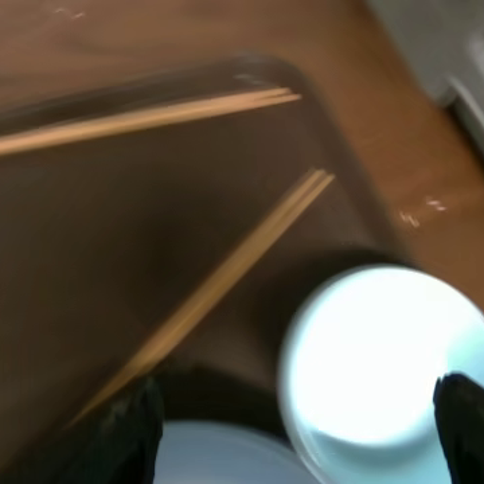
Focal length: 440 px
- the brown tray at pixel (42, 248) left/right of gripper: Left.
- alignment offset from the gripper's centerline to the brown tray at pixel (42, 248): Left: 15.6 centimeters, then down: 4.6 centimeters.
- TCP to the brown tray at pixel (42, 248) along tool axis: 16.3 centimeters.
